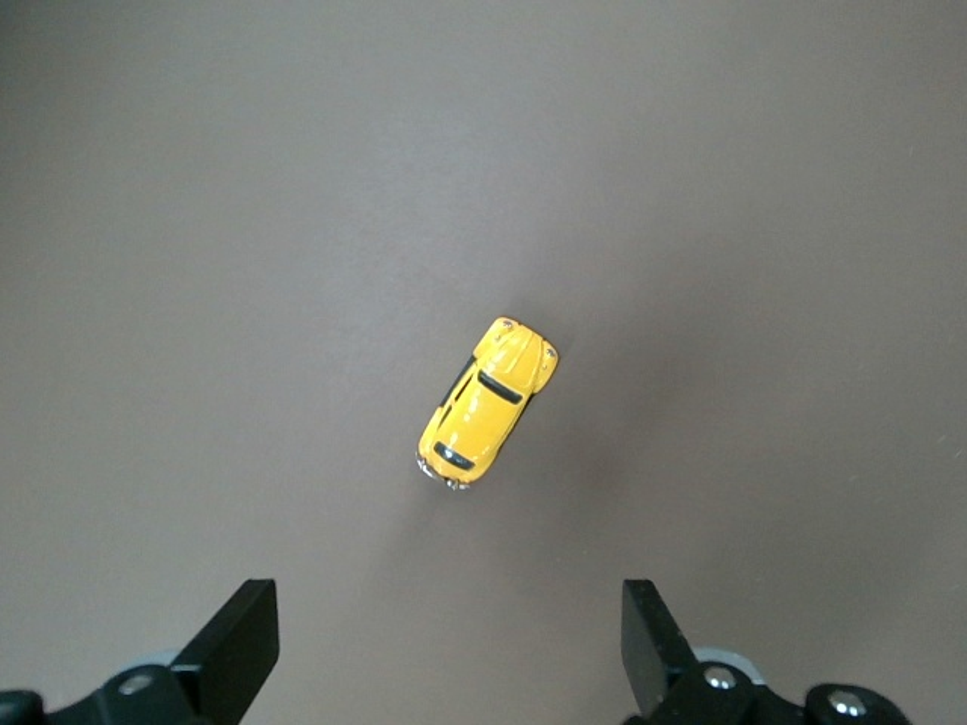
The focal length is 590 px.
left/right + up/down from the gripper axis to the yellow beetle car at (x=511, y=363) 2.4 cm right, then 4.9 cm up
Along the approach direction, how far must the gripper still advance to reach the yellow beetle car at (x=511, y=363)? 19.0 cm
